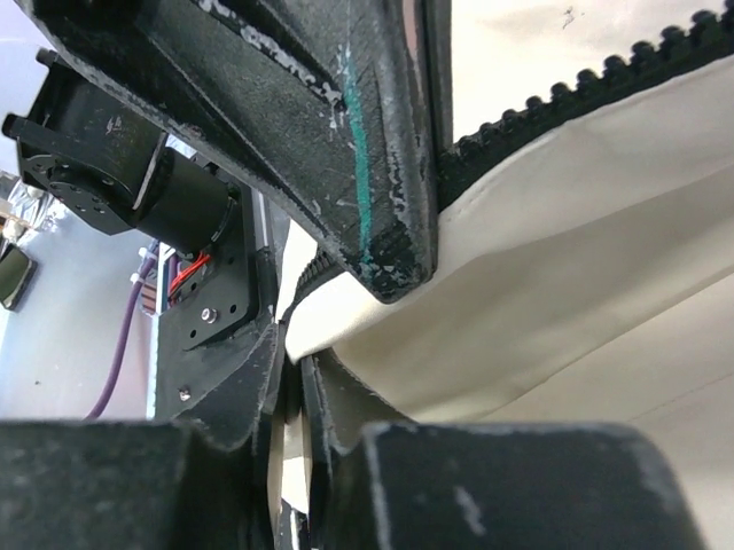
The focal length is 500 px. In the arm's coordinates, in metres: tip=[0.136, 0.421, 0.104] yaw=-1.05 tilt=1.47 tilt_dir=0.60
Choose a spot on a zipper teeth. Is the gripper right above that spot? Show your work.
Zipper teeth: pixel (720, 34)
Where the gripper would land: (422, 400)
Error right in the image ≈ 0.105 m
Error up in the image ≈ -0.005 m, ignoring height (the point only appears above the landing spot because of the viewpoint)
Image right, in the arm's axes = (cos(yaw), sin(yaw)) = (cos(-1.05), sin(-1.05)) = (0.498, -0.867)
Image up, in the arm's axes = (-sin(yaw), cos(yaw)) = (0.867, 0.498)
Move = error right × image right + error up × image up = 0.105 × (0.498, -0.867) + (-0.005) × (0.867, 0.498) = (0.048, -0.094) m
New position = tip + move = (0.136, 0.421) + (0.048, -0.094) = (0.184, 0.327) m
Distance to move = √(0.048² + (-0.094)²) = 0.106 m
Lined up (within 0.02 m)? 0.106 ≥ 0.02, so no
